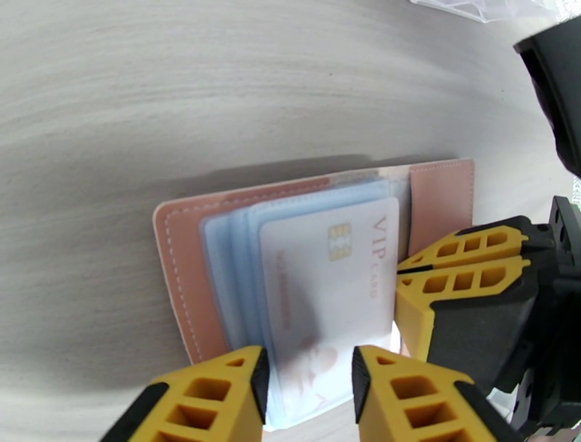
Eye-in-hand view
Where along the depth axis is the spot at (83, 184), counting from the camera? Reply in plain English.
I'd estimate 0.070 m.
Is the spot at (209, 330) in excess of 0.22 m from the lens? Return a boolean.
false
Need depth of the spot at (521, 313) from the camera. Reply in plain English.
About 0.073 m from the camera.
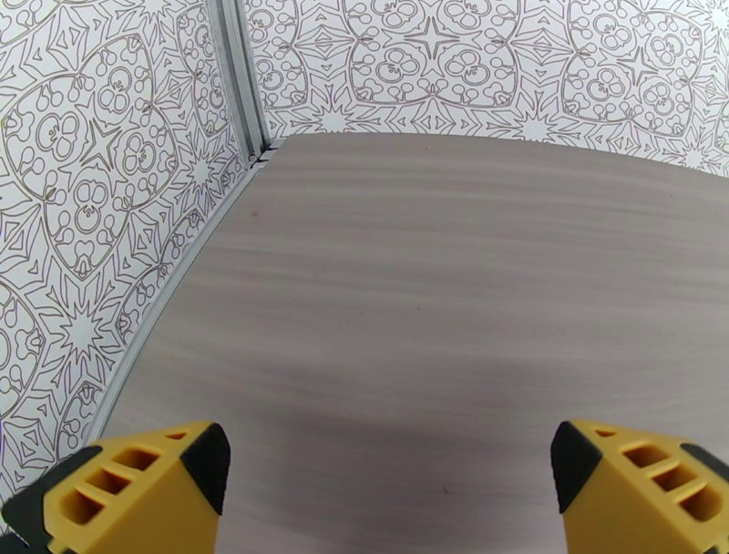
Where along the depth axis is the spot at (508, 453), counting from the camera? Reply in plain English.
I'd estimate 0.169 m.
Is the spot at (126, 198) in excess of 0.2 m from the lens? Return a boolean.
true
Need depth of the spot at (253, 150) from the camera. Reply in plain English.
About 0.479 m from the camera.
